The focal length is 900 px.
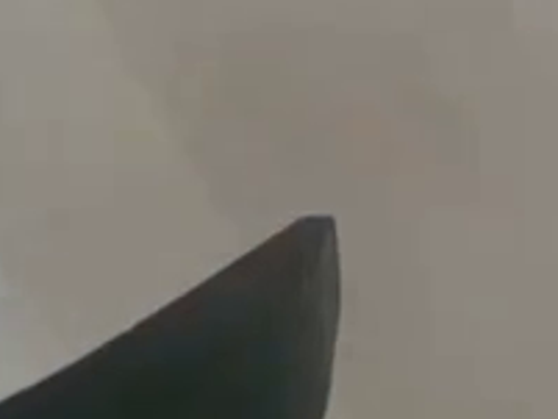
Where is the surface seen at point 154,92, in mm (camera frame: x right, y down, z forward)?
(-27, -27, 214)

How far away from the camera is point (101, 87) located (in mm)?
217

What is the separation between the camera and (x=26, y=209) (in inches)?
8.92

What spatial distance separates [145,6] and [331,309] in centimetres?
12.6

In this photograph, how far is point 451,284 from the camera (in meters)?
0.209

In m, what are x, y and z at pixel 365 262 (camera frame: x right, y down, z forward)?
(0.020, 0.012, 0.212)

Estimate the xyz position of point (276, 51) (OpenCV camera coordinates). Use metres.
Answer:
(0.000, -0.035, 0.206)

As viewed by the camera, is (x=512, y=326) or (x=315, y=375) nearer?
(x=315, y=375)

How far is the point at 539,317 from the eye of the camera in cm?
20.6

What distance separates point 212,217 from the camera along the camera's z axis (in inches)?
8.57

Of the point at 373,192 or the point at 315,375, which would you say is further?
the point at 373,192

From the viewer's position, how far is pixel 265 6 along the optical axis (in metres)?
0.205

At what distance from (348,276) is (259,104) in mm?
44

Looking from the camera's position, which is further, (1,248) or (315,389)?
(1,248)

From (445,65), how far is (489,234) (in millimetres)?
40

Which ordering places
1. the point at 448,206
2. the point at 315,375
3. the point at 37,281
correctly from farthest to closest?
the point at 37,281, the point at 448,206, the point at 315,375

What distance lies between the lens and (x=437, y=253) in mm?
208

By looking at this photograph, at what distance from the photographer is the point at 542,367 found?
20.8cm

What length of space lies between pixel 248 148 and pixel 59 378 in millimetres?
141

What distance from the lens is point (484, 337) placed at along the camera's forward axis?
209 millimetres

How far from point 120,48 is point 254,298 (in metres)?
0.140

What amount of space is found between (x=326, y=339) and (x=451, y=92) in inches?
4.32

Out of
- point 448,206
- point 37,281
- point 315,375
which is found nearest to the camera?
point 315,375
